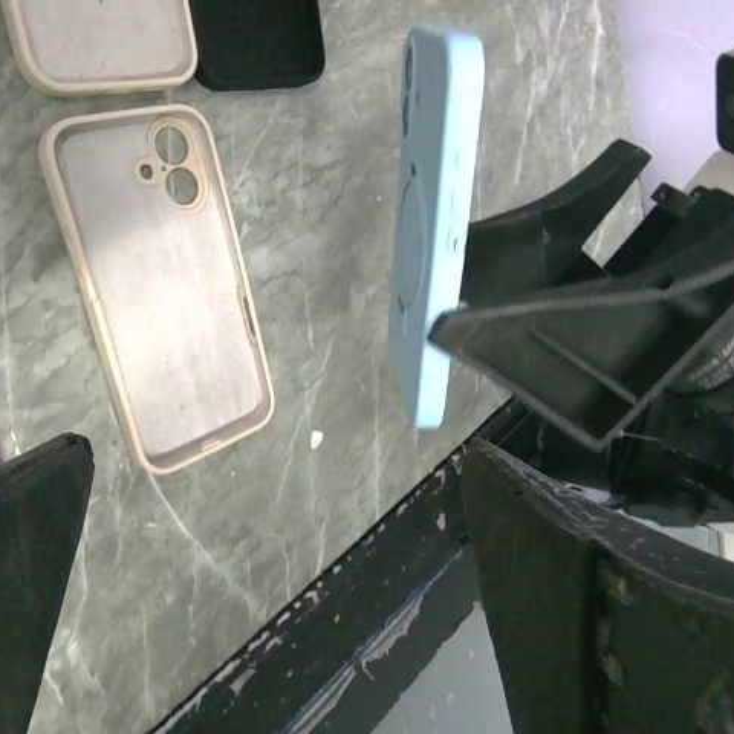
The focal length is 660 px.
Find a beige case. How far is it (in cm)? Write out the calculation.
Position in the image: (147, 225)
Edge pixels: (115, 113), (214, 451)
Size in pixels = sqrt((214 - 115)**2 + (451 - 113)**2) = 352 px
Real size ~ 15.3 cm
Distance from the camera = focal length * real size / size in pixels = 660 * 15.3 / 352 = 28.7 cm
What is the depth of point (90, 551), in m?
0.28
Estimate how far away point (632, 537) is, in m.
0.09
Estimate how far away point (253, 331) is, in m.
0.32
